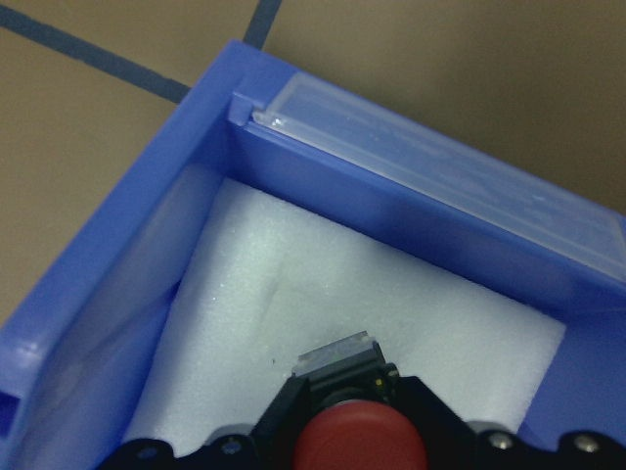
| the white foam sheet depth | 202 millimeters |
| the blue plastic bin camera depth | 110 millimeters |
